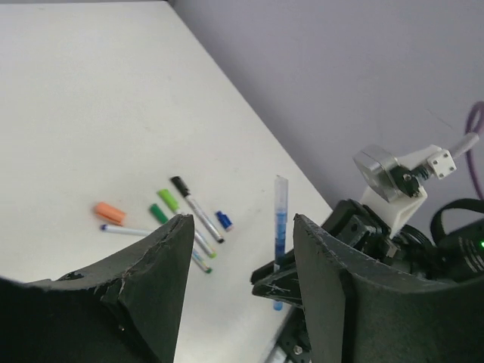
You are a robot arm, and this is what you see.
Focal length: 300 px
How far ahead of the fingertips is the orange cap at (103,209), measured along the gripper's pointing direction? 0.149 m.
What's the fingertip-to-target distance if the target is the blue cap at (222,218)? 0.382 m.
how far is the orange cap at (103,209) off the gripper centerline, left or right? Left by 0.194 m.
